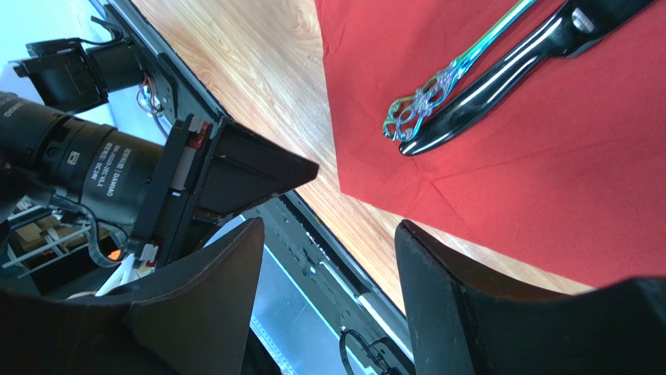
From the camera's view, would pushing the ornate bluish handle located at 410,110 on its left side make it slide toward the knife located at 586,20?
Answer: yes
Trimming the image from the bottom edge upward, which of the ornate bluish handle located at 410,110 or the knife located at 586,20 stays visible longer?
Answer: the knife
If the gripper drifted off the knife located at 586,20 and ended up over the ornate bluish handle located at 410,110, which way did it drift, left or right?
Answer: left
